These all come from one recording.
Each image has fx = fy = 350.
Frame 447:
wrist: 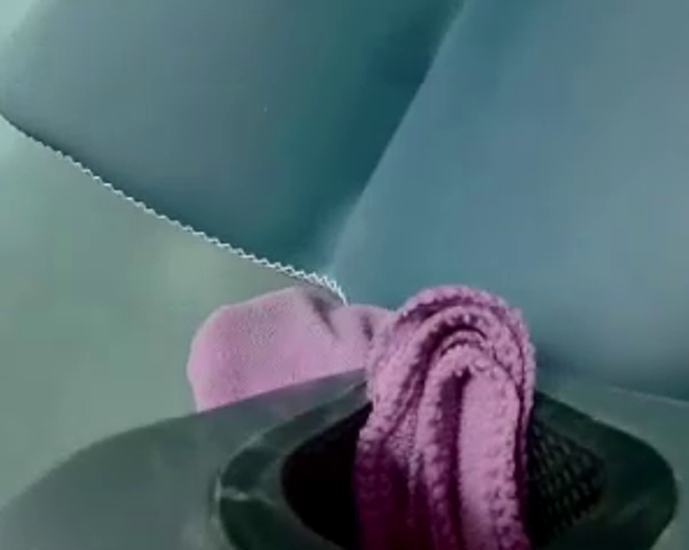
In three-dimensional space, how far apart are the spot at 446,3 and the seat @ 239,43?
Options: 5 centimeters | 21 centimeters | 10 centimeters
21 centimeters

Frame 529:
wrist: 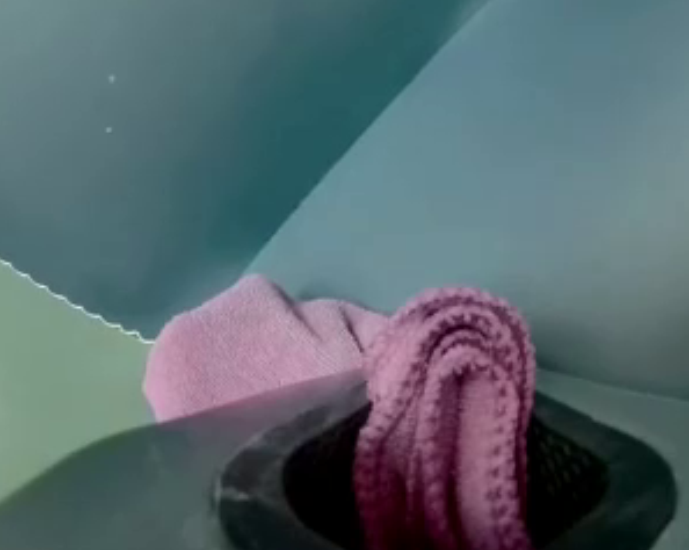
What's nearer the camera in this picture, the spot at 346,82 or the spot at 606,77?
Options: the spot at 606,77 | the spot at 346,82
the spot at 606,77

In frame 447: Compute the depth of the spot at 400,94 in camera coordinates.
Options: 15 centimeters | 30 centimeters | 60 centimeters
30 centimeters

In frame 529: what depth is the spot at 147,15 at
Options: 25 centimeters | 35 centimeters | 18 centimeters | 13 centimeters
13 centimeters

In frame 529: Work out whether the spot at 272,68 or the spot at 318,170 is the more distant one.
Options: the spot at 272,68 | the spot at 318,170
the spot at 318,170

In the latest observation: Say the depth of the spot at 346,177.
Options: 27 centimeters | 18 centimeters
18 centimeters

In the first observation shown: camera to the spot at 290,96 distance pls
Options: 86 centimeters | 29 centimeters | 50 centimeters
29 centimeters

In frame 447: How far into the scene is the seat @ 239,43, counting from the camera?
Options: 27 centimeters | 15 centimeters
27 centimeters

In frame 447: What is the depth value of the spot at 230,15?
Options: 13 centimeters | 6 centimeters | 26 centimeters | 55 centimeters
26 centimeters

